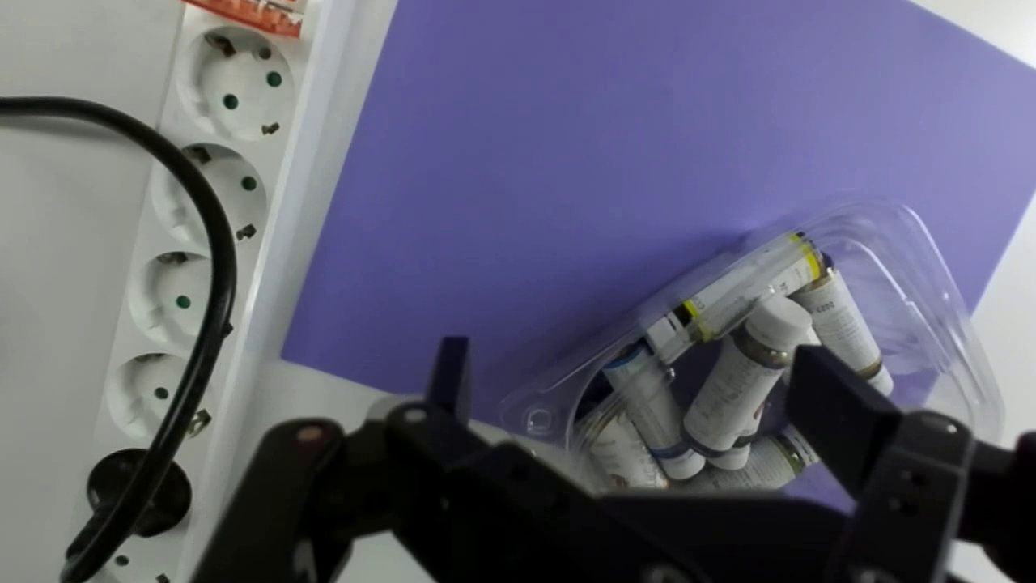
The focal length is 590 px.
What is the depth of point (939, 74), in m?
0.28
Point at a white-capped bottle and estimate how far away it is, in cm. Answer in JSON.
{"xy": [761, 345], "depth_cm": 23.9}
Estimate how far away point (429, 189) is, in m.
0.27
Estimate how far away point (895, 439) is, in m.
0.11
